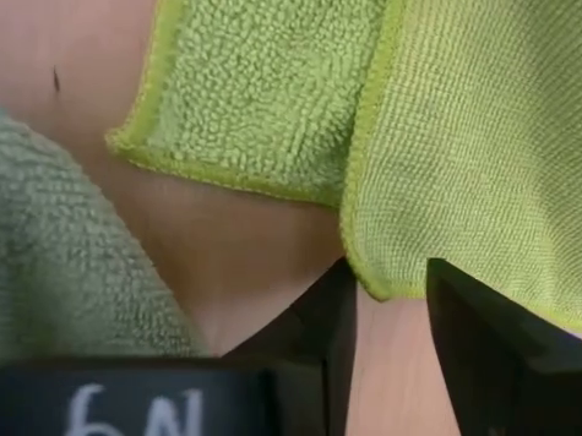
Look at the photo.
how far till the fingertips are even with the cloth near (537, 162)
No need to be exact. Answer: about 3 cm
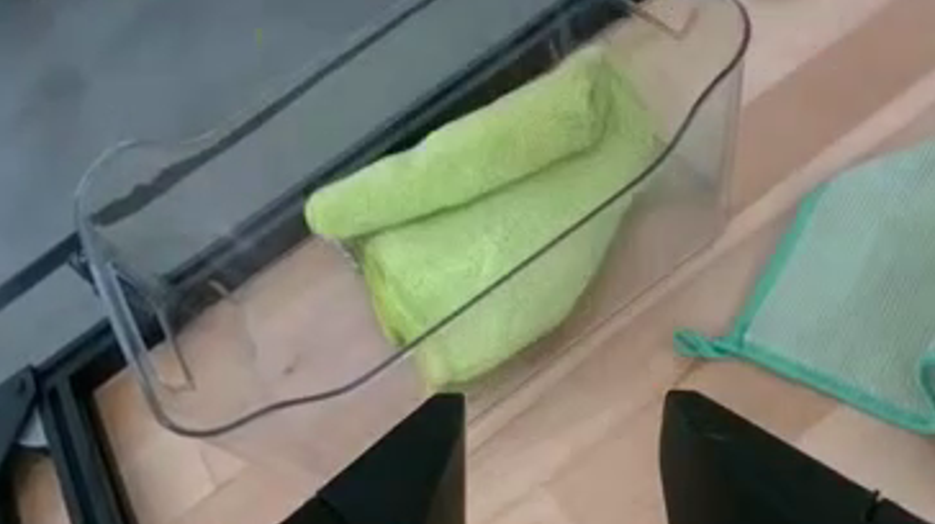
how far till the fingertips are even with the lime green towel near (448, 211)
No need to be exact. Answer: about 28 cm
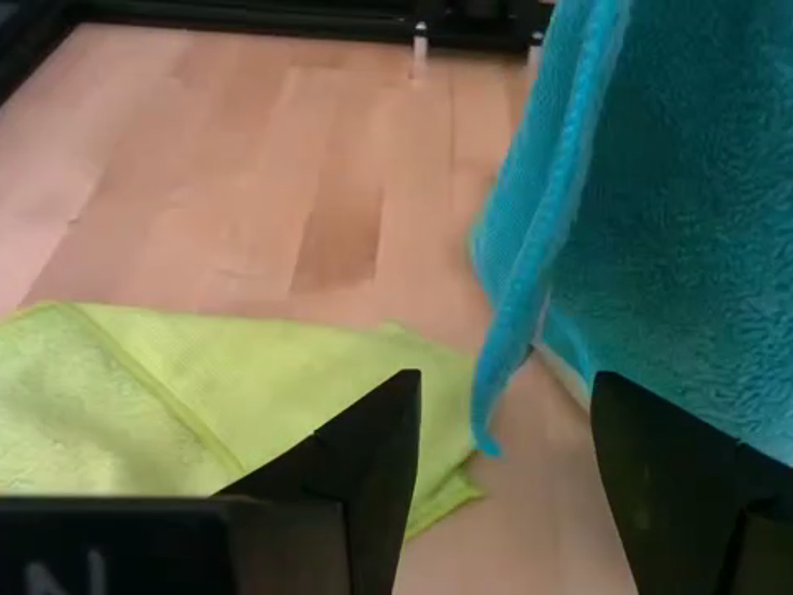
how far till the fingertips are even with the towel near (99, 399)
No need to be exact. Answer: about 13 cm
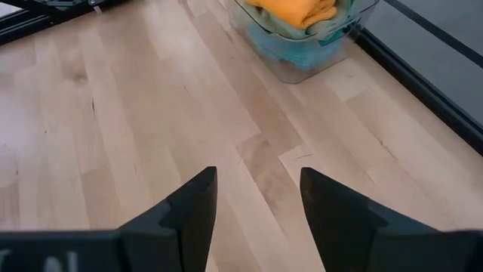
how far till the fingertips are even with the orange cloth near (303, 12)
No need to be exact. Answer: about 30 cm
